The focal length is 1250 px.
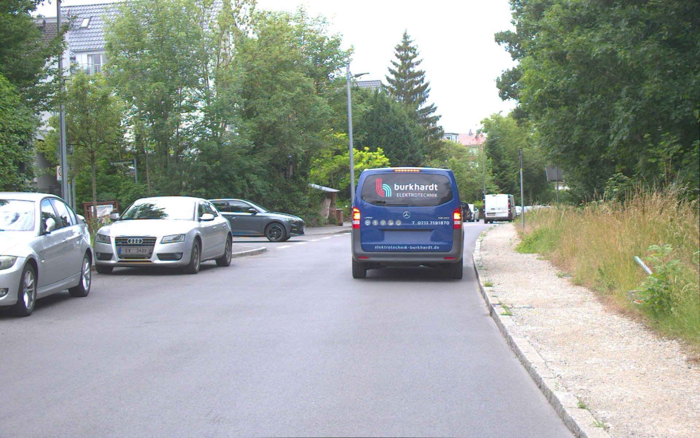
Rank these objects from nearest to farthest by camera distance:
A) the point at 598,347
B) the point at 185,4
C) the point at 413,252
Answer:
the point at 598,347
the point at 413,252
the point at 185,4

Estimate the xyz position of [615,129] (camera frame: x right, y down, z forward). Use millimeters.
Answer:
(7838, -2463, 36563)

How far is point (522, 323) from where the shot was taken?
13.5m

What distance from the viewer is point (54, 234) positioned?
15071 mm

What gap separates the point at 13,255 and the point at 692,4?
17157mm

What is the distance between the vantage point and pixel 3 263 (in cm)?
1388

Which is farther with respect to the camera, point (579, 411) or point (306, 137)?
point (306, 137)

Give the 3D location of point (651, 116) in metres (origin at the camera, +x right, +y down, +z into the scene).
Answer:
(8.09, -2.60, 33.26)

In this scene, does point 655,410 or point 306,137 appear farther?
point 306,137

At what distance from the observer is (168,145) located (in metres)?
50.4

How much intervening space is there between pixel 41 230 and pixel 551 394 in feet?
28.5

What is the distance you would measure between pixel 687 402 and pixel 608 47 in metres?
26.2

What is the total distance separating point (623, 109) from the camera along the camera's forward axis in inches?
1396

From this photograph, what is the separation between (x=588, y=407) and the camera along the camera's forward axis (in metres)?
8.38

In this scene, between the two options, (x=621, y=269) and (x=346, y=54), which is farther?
(x=346, y=54)

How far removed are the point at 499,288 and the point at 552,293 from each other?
0.95m

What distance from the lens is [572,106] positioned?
38.5 meters

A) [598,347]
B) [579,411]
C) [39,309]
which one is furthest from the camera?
[39,309]

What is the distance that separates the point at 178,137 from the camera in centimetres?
5008

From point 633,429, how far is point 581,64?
28.1 m

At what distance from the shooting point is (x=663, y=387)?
9.17 metres

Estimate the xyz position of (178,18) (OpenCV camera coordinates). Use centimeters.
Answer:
(-688, -789, 5064)

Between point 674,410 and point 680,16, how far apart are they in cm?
1824
